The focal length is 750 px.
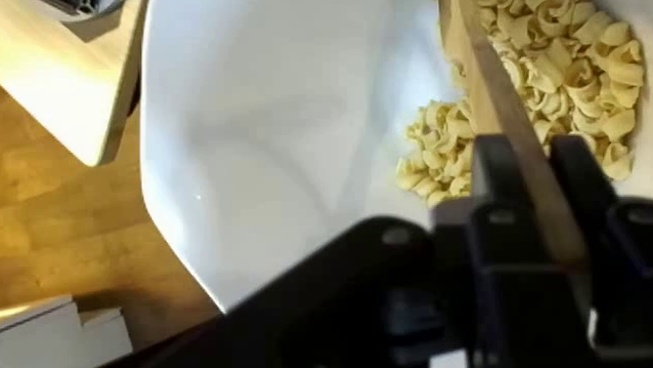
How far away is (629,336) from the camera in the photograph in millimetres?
118

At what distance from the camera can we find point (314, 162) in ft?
1.55

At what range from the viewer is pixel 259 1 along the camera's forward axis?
421mm

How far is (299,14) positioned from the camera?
1.448 feet

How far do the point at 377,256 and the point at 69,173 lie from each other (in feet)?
7.12

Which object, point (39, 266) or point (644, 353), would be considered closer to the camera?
point (644, 353)

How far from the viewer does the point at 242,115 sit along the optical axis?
448 mm

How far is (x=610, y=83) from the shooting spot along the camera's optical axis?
382mm

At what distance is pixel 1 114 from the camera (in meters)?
2.31

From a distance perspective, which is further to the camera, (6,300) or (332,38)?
(6,300)

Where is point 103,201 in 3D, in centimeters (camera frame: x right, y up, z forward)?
(-59.0, -4.2, 209.4)

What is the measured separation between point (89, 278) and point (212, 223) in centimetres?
189.0

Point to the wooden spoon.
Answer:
[492, 82]

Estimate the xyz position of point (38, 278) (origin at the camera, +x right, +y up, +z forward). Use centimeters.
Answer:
(-85.6, -27.6, 238.7)

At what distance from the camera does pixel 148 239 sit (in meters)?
2.01

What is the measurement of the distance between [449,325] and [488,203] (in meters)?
0.02

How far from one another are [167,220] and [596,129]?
0.799ft
